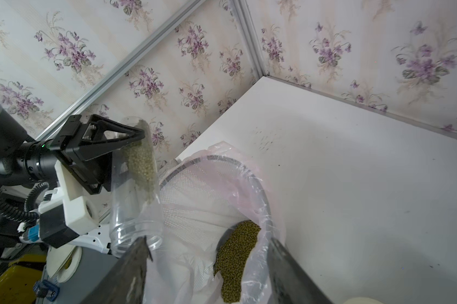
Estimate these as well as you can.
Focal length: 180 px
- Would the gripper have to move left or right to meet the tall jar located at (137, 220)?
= left
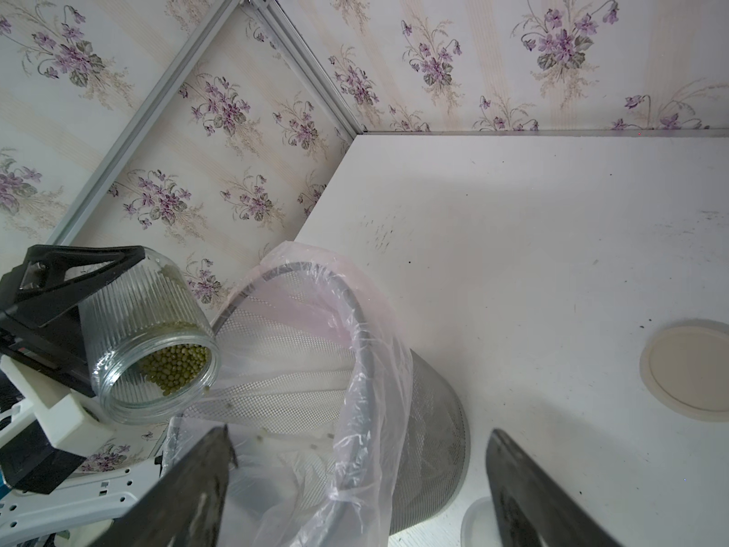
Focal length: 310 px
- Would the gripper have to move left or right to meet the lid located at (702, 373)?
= right
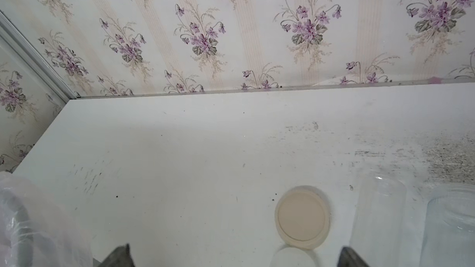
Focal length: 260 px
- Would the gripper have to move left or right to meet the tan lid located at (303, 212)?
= right
